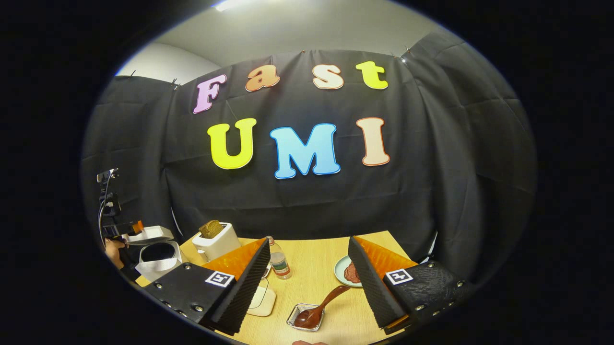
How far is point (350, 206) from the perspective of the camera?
805 mm

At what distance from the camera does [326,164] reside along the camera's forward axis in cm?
80.6

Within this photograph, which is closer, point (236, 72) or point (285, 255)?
point (285, 255)

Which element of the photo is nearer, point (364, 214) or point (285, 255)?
point (285, 255)

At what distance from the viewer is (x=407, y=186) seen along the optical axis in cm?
77.7

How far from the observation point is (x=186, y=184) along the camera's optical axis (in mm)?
803

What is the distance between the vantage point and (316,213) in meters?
0.82

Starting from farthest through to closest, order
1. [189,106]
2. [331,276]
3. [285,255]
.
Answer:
[189,106] > [285,255] > [331,276]

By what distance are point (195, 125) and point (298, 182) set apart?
0.80 m

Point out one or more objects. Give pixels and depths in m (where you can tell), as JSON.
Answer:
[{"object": "small clear tray", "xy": [293, 317]}, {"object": "toaster", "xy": [217, 239], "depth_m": 0.500}, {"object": "counter", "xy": [312, 249], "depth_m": 0.621}, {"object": "plate", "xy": [339, 271], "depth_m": 0.440}, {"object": "bottle", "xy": [278, 261], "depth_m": 0.418}, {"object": "rice cooker", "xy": [156, 252]}]

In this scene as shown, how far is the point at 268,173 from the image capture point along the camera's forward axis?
826 millimetres

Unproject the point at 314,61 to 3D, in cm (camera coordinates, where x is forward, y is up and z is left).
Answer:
(79.8, 89.8, -5.1)

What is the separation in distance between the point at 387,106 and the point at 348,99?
9.97 inches

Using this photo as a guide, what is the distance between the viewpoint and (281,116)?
81.2 cm

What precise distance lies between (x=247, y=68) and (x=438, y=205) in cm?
161.3

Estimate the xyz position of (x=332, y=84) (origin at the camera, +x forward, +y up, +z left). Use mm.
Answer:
(798, 638, -155)

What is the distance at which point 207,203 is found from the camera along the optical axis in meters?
0.84

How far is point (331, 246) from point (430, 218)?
722 millimetres
